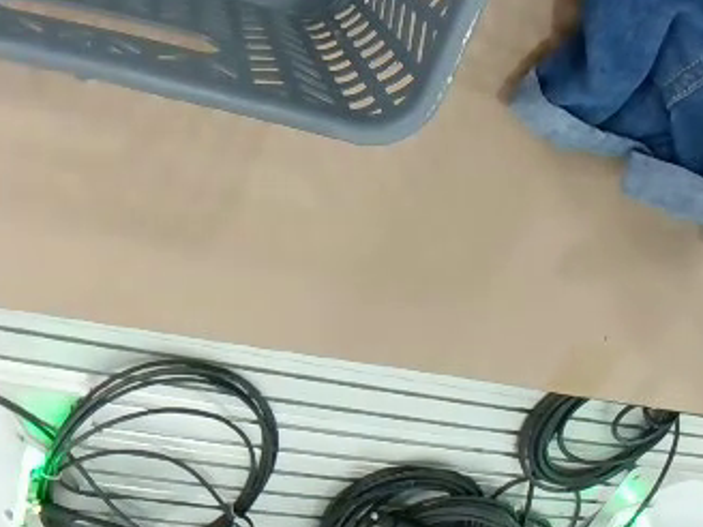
### Tell me the distance between the camera and the point at (363, 157).
Options: 40.6 cm | 20.2 cm
40.6 cm

### Which one is more distant from the lens: the point at (442, 223) or the point at (408, 519)?
Options: the point at (408, 519) | the point at (442, 223)
the point at (408, 519)

### Where along the depth axis is the point at (479, 273), counting from the camera?
Options: 89.5 cm | 173.3 cm | 46.2 cm
46.2 cm

### The point at (288, 206): how much farther than the point at (425, 35)?
Options: 15.1 cm | 29.1 cm | 56.1 cm
15.1 cm

### the depth at the point at (129, 285)?
Options: 41.8 cm | 60.3 cm
41.8 cm

